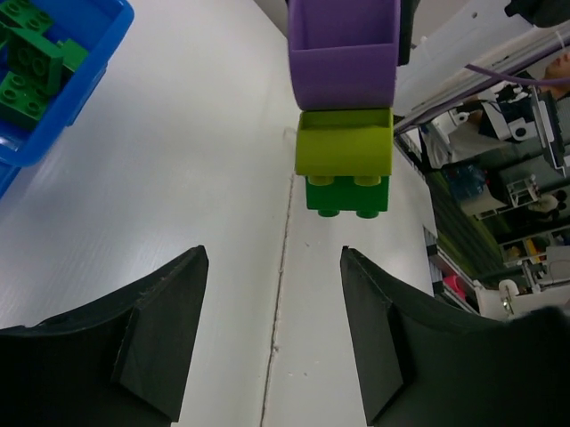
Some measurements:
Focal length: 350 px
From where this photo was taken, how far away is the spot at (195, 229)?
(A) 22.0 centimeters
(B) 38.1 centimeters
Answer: B
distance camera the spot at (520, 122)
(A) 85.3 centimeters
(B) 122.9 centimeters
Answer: A
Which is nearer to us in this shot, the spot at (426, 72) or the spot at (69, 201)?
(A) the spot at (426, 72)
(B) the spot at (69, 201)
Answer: B
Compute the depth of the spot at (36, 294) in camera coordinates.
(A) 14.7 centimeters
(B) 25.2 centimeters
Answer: B
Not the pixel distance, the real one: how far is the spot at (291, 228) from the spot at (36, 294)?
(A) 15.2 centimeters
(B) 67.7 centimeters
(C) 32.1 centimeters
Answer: C
